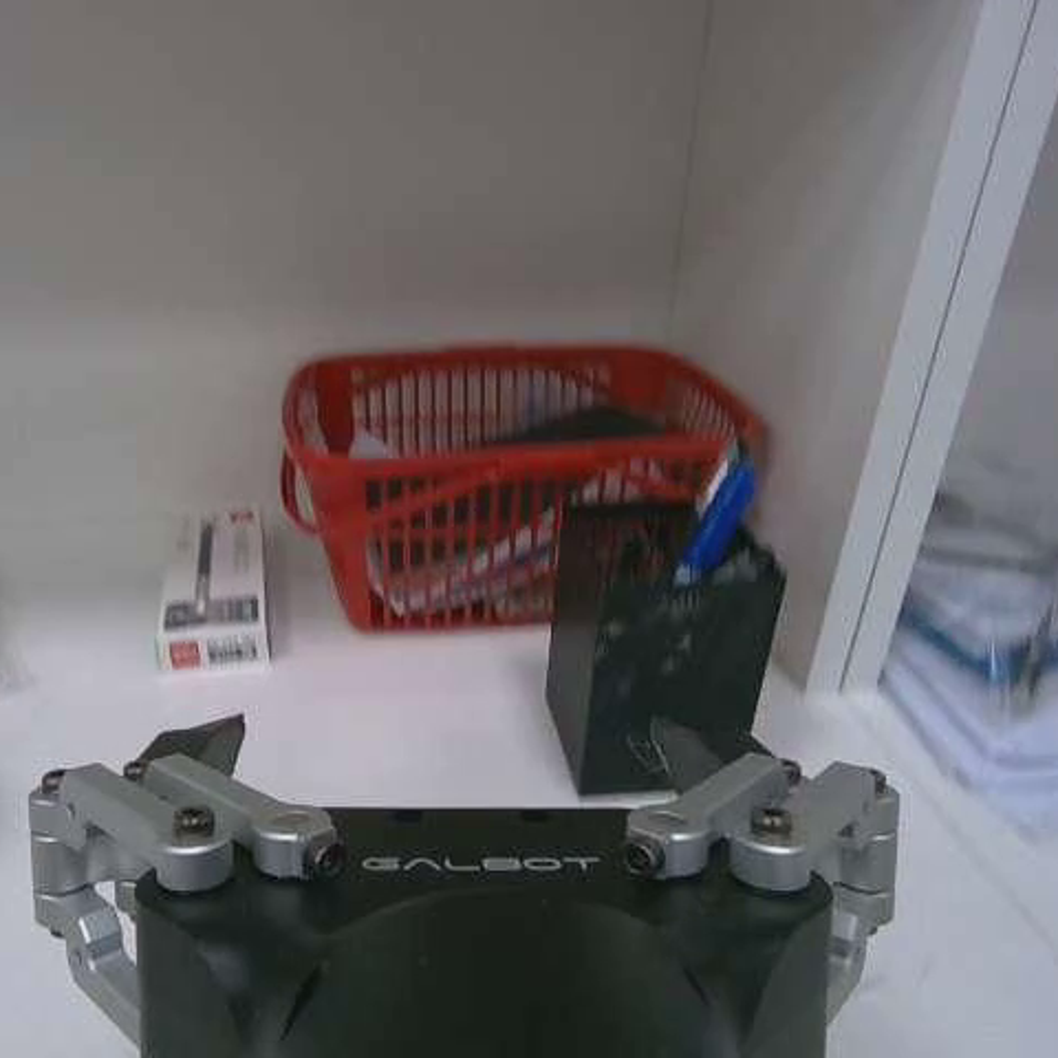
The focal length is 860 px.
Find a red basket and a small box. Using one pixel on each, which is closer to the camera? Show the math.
Red basket: pixel (508, 477), depth ≈ 41.7 cm
Small box: pixel (214, 589), depth ≈ 48.2 cm
Comparison: 41.7 < 48.2
Closer to the camera: red basket
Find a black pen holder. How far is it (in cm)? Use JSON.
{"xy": [660, 662], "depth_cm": 33.7}
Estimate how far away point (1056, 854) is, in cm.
34.1
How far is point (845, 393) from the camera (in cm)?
38.0
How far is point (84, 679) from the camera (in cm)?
45.0
